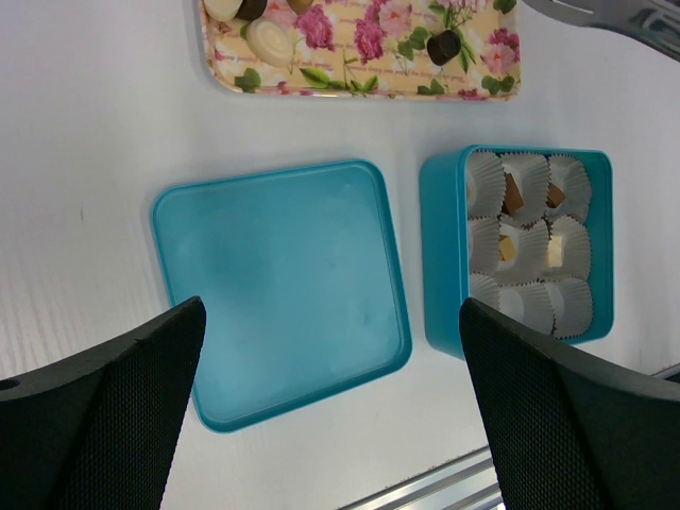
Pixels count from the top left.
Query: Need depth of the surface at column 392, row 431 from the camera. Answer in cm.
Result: 37.8 cm
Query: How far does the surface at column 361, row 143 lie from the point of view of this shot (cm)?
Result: 35.4 cm
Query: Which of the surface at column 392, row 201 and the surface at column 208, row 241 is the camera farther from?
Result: the surface at column 392, row 201
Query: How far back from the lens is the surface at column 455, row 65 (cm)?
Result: 38.6 cm
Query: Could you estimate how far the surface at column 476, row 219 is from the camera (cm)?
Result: 38.2 cm
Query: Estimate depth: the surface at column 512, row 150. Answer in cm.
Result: 36.9 cm
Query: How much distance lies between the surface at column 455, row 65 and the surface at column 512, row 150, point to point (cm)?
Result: 9.7 cm
